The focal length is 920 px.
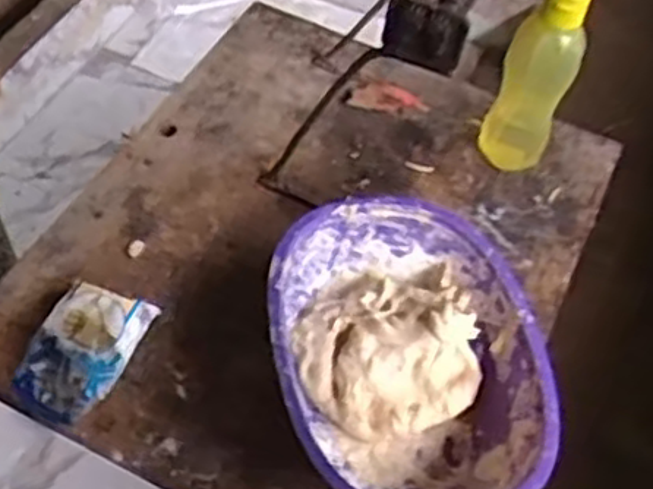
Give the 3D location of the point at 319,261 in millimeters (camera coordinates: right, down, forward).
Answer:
(-6, 16, 872)

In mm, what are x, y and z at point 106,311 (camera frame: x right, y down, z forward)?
(-193, 58, 802)

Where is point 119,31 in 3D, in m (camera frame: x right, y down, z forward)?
(-0.534, -0.550, 2.342)

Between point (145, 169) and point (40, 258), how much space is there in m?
0.16

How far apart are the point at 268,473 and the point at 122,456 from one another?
0.12 metres

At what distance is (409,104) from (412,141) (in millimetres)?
67

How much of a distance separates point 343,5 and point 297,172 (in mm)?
1676

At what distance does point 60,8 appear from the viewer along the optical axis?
2135mm

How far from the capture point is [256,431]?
2.574ft

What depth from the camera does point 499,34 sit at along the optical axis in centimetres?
236.6

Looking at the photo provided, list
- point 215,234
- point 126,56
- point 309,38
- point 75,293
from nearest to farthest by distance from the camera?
1. point 75,293
2. point 215,234
3. point 309,38
4. point 126,56

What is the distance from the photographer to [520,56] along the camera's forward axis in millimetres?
909

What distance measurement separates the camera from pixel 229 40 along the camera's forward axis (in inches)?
44.23

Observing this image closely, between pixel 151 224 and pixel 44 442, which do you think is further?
pixel 151 224

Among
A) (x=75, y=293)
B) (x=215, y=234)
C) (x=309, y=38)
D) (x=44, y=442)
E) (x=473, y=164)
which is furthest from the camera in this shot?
(x=309, y=38)

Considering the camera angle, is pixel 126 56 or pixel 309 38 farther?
pixel 126 56

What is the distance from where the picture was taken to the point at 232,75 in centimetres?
106.9

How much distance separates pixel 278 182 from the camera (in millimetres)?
954

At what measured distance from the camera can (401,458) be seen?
0.78 meters

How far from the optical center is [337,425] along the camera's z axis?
77.1 centimetres

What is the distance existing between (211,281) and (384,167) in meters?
0.24

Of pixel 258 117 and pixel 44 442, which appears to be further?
pixel 258 117

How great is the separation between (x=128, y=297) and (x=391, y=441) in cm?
26.4
